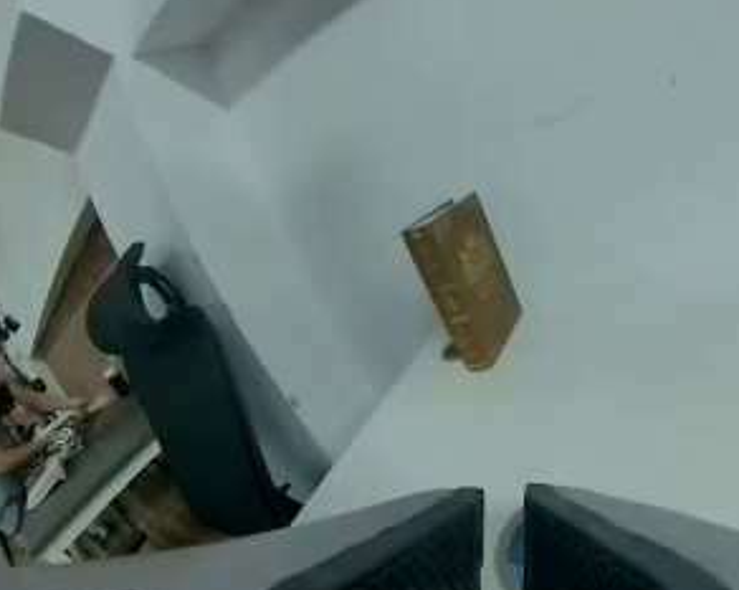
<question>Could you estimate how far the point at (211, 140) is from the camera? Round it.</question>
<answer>Approximately 75 cm.</answer>
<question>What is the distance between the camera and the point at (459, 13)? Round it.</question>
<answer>45 cm, roughly.</answer>
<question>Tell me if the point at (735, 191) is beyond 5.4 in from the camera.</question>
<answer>Yep</answer>
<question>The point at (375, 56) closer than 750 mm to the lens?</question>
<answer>Yep</answer>
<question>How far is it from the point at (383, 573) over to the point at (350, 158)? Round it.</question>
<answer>About 66 cm.</answer>
